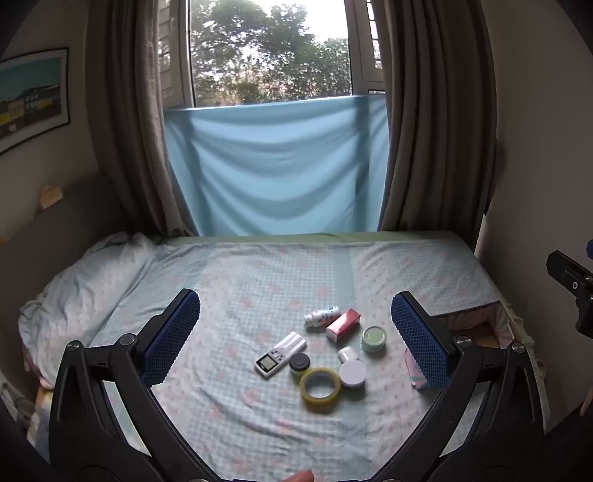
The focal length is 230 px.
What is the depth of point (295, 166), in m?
1.157
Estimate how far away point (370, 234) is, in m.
1.033
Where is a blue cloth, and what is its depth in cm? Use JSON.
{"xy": [274, 167], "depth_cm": 116.9}
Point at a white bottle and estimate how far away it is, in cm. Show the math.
Location: (321, 316)
Edges: (304, 322), (341, 313)
Apparent size = √((341 − 304)² + (322 − 313)²) = 38 px
Actual size ≈ 11.0 cm
Depth = focal length × actual size / apparent size = 230 × 11.0 / 38 = 66.6 cm
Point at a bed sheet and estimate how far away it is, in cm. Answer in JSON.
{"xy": [259, 267], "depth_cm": 89.9}
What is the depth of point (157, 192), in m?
1.032
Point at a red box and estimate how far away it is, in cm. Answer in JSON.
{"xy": [343, 325], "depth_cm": 59.5}
